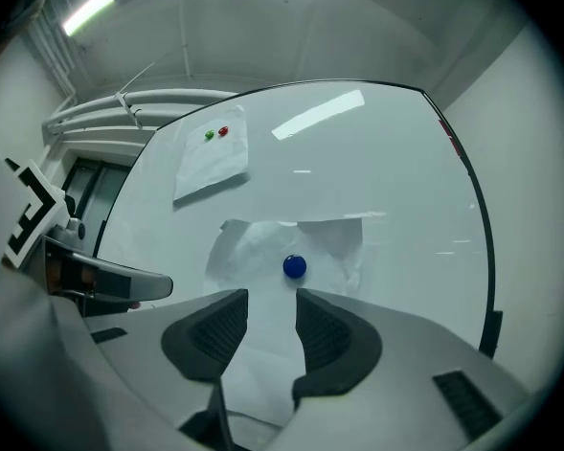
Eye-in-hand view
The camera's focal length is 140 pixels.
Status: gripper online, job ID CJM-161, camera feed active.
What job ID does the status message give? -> The job ID is CJM-161.
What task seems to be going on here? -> Handling magnets and paper on a whiteboard
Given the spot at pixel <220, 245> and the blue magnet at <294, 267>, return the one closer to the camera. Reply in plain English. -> Of the spot at pixel <220, 245> and the blue magnet at <294, 267>, the lower depth value goes to the blue magnet at <294, 267>.
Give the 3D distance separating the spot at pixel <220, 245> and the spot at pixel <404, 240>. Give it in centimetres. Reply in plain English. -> The real-world distance between the spot at pixel <220, 245> and the spot at pixel <404, 240> is approximately 26.8 centimeters.
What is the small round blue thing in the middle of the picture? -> It looks like a blue magnet holding a sheet of paper.
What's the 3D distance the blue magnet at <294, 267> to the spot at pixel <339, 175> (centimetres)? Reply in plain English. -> In the real scene, the blue magnet at <294, 267> and the spot at pixel <339, 175> are separated by 15.4 centimeters, point to point.
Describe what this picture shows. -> A gripper with black fingertips faces a whiteboard that has sheets of paper held up by small colored magnets.
